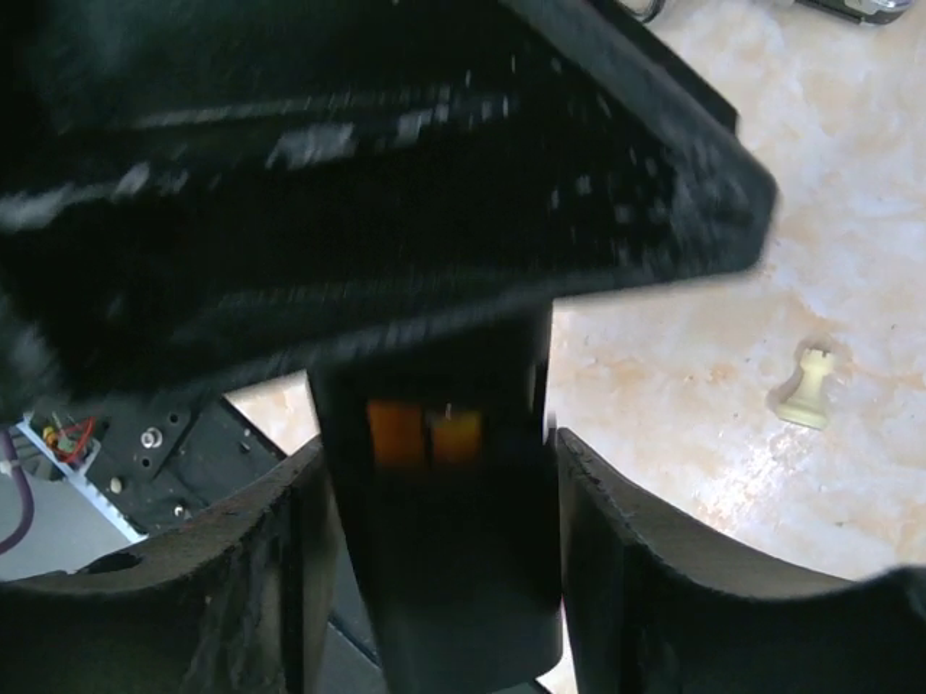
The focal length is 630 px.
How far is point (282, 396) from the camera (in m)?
0.40
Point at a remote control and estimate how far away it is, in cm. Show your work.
Pixel: (452, 607)
Opposite edges: (348, 538), (558, 488)
Apparent size = sqrt((558 - 348)^2 + (538 - 488)^2) = 216 px
True size ≈ 4.0 cm
Distance from the camera = focal length * true size / apparent size = 630 * 4.0 / 216 = 11.7 cm
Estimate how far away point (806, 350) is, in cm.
31.6
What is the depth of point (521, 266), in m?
0.07
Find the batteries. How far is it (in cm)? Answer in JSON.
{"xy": [426, 434], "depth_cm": 10.1}
